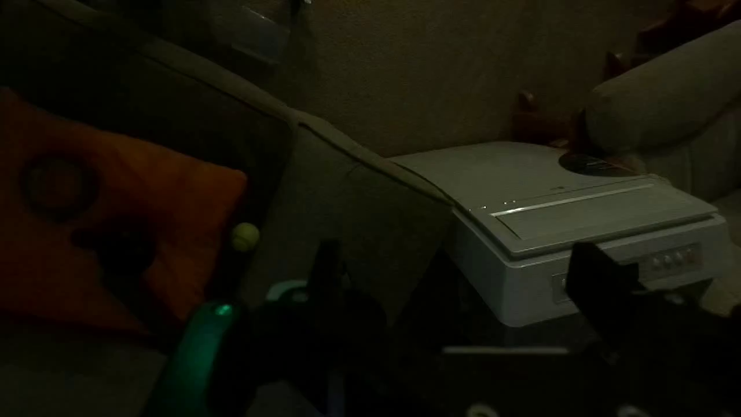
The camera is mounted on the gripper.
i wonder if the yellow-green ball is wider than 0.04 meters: yes
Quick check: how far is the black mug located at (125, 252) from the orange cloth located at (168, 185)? about 0.136 meters
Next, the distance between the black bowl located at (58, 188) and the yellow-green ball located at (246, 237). about 0.319 meters
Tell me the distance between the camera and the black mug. about 0.736 meters
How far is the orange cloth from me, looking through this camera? about 0.775 meters
